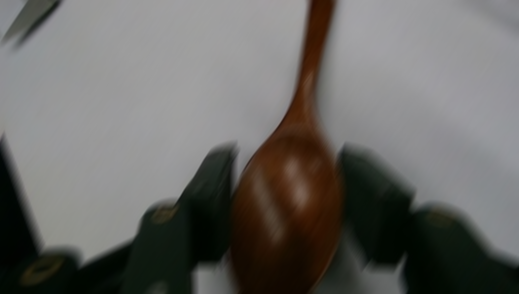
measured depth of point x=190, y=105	5.3 inches
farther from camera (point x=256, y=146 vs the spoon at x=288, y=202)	point x=256, y=146
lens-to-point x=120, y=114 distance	5.4 inches
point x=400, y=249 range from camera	2.6 inches
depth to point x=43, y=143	5.3 inches
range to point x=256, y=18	6.0 inches
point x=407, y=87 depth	4.9 inches
